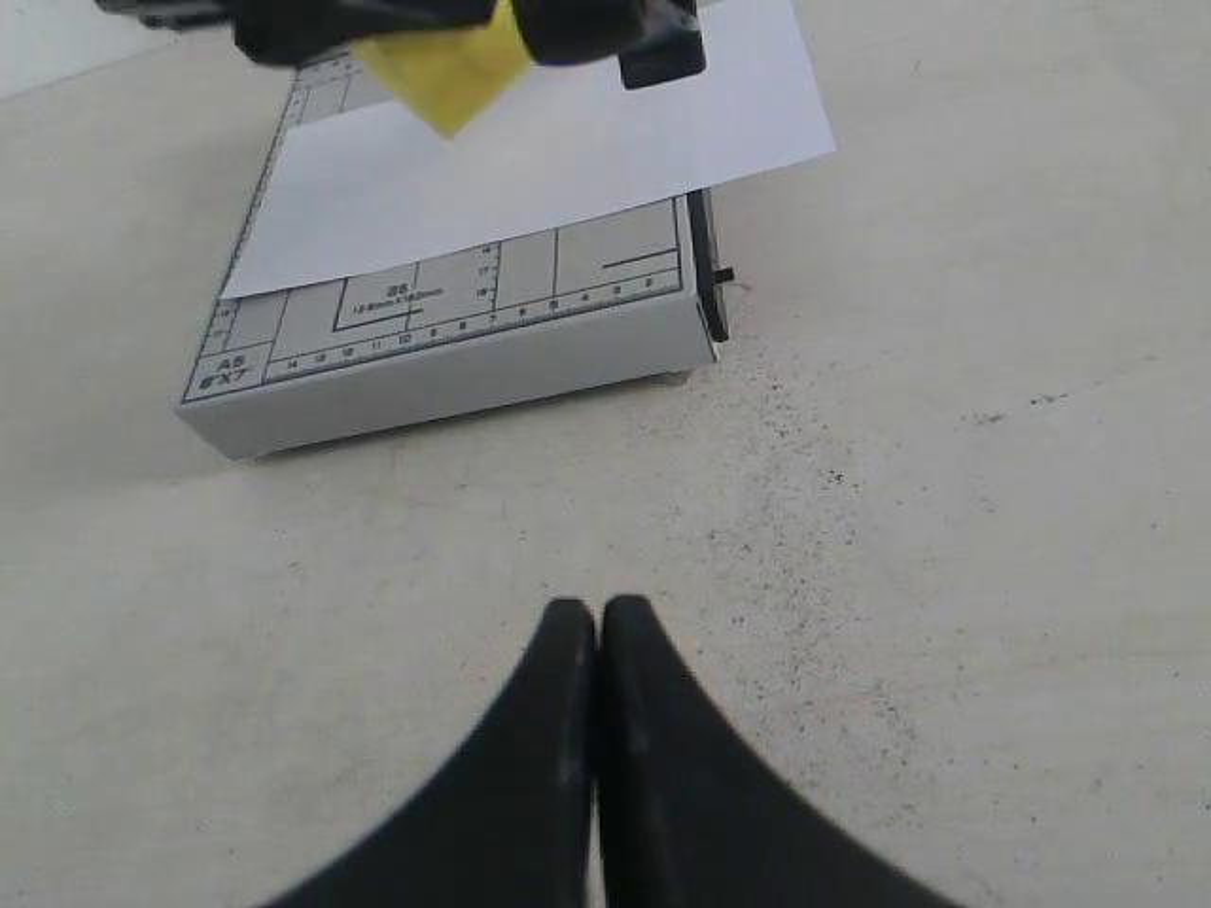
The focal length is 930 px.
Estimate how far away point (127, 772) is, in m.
0.274
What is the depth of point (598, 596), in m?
0.260
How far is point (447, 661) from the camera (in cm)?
26.3
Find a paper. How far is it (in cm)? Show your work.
Pixel: (371, 193)
Opposite edges: (254, 224), (810, 67)
Span in the image = sqrt((810 - 254)^2 + (224 - 67)^2) = 578 px
Physical span ≈ 21.4 cm
Distance from the camera = focal length * physical span / span in the image = 930 * 21.4 / 578 = 34.4 cm
